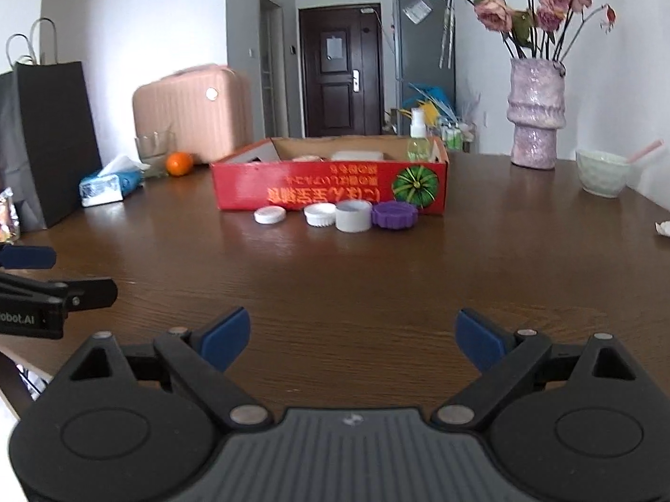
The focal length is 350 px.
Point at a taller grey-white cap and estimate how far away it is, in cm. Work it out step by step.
Pixel: (354, 215)
Endpoints: (335, 216), (371, 216)
Size in the image = 371 − 335 = 36 px
Real size ≈ 4.1 cm
Depth = focal length × real size / size in the image = 350 × 4.1 / 36 = 39.9 cm
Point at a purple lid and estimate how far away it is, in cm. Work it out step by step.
Pixel: (395, 214)
Endpoints: (371, 213), (418, 217)
Size in the image = √((418 − 371)² + (217 − 213)²) = 47 px
Real size ≈ 5.2 cm
Depth = focal length × real size / size in the image = 350 × 5.2 / 47 = 38.7 cm
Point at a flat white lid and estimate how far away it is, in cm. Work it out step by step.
Pixel: (269, 215)
Endpoints: (253, 216), (285, 214)
Size in the image = √((285 − 253)² + (216 − 214)²) = 32 px
Real size ≈ 4.1 cm
Depth = focal length × real size / size in the image = 350 × 4.1 / 32 = 44.8 cm
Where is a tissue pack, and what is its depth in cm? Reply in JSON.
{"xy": [109, 185], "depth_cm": 56.4}
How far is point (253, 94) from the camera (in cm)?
329.7
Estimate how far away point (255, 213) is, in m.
0.45
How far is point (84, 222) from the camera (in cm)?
48.1
